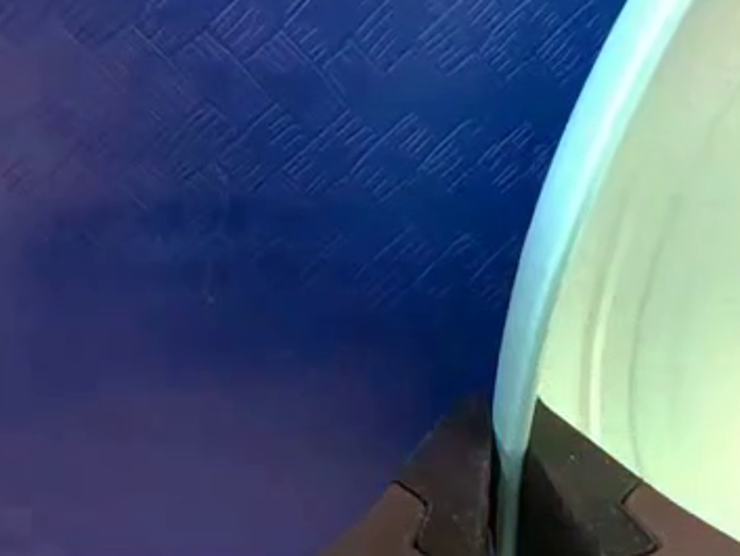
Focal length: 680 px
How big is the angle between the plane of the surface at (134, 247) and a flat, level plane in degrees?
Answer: 0 deg
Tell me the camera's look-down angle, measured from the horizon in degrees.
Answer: 71 deg
